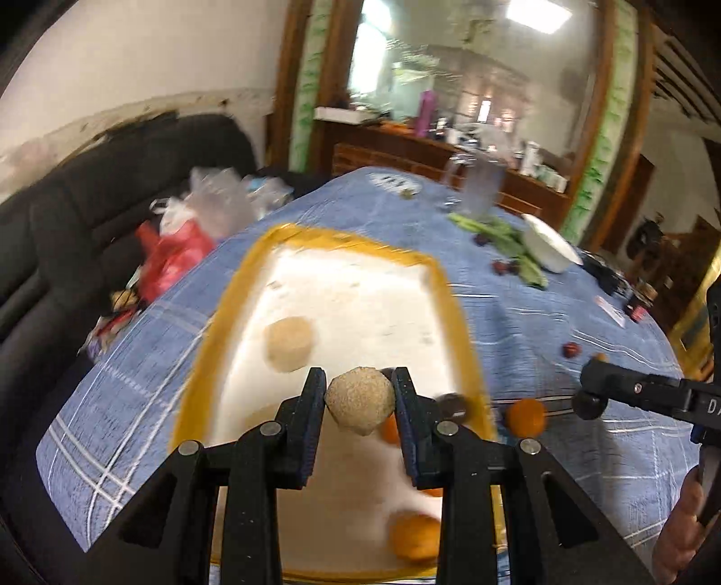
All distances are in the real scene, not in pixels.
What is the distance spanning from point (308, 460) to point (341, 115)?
4.216 ft

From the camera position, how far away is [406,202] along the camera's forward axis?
53.2 cm

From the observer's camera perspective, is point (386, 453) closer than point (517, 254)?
Yes

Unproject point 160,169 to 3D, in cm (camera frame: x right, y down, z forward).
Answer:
(-68.1, -45.8, 68.7)

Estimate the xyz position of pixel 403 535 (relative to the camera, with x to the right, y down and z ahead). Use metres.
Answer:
(0.024, 0.127, 0.110)

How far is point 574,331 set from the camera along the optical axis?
0.31 meters

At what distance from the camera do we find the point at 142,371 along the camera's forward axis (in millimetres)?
161

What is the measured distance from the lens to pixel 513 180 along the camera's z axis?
0.96 m

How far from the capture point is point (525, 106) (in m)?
0.90

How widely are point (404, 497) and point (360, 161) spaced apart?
1.28 meters

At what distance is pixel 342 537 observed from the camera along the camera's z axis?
120 mm

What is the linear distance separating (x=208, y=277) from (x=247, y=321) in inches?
3.16

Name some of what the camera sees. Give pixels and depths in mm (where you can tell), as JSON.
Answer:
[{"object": "glass jug", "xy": [482, 189]}, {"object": "yellow-rimmed white tray", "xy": [343, 239], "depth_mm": 299}, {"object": "black sofa", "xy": [90, 189]}, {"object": "dark plum", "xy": [453, 404], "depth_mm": 183}, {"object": "pale rough round fruit", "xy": [359, 399], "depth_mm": 105}]

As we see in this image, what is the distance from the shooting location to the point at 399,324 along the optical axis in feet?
0.88

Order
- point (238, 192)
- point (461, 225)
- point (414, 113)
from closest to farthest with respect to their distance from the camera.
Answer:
point (461, 225)
point (238, 192)
point (414, 113)

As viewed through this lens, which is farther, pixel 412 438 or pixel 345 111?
pixel 345 111

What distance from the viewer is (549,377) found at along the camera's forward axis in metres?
0.24

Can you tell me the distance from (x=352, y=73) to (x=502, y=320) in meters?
1.46
